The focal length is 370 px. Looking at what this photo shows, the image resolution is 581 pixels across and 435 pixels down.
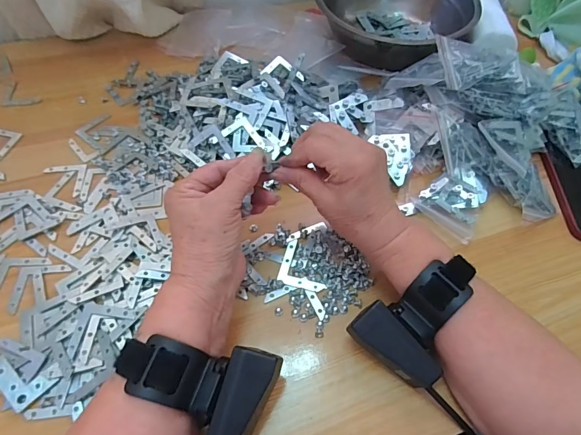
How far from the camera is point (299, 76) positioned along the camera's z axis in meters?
0.47

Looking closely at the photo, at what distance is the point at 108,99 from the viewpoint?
0.48 m

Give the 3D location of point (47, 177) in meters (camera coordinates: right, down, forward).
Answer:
(-0.250, -0.042, 0.412)

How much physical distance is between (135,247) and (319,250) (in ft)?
0.55

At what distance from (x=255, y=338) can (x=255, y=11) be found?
1.632 feet

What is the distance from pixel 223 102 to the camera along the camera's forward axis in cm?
41.1

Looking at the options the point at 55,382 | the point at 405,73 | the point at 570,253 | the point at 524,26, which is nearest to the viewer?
the point at 55,382

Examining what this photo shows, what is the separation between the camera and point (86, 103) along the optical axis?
1.572 feet

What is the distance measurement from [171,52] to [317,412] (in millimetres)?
482

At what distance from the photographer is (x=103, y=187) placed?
1.316ft

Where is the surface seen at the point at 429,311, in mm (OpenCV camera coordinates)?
(102, 69, 264)

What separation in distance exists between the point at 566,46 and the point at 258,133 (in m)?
0.45

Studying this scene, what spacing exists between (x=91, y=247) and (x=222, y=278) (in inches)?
6.59

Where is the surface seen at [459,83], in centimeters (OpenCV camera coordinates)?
(17.3, -13.6, 36.8)

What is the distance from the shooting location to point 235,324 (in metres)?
0.31

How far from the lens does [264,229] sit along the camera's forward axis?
1.202 feet

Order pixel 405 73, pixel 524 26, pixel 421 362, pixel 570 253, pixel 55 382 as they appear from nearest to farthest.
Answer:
pixel 421 362, pixel 55 382, pixel 570 253, pixel 405 73, pixel 524 26

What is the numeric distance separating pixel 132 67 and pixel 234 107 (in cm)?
20.0

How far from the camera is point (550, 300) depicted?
0.32 metres

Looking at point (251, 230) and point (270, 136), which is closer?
point (251, 230)

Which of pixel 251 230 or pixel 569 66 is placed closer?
pixel 251 230

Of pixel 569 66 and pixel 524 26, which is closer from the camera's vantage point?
pixel 569 66

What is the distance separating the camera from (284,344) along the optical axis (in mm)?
304
